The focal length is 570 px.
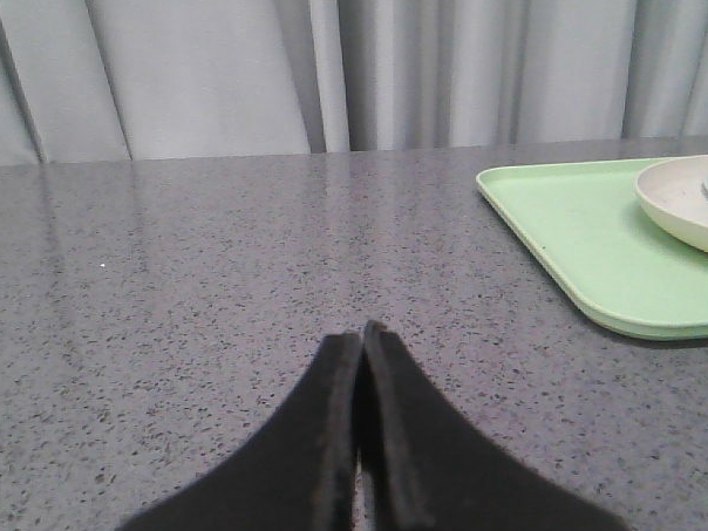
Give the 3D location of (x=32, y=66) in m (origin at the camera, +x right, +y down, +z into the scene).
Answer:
(-0.322, -0.200, 0.574)

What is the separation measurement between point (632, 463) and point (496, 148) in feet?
1.53

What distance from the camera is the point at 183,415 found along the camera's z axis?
0.799ft

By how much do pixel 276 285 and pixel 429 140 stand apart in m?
0.37

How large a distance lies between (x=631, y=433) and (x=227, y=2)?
1.725ft

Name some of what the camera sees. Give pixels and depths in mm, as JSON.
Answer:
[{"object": "tray", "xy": [581, 239], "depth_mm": 383}]

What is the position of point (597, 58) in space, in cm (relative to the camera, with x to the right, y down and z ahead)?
(25.8, -22.0, 60.3)

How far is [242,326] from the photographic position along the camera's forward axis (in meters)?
0.30

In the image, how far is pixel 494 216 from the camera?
0.43 metres

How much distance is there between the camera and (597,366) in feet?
0.85

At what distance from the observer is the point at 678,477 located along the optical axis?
0.663ft

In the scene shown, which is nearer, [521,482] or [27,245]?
[521,482]

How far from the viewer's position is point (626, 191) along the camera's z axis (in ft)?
1.53

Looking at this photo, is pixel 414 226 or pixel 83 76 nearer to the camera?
pixel 414 226

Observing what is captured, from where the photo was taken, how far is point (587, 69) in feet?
2.00

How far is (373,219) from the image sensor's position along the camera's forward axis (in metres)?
0.44

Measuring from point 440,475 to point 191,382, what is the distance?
0.21 meters

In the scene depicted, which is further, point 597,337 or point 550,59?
point 550,59
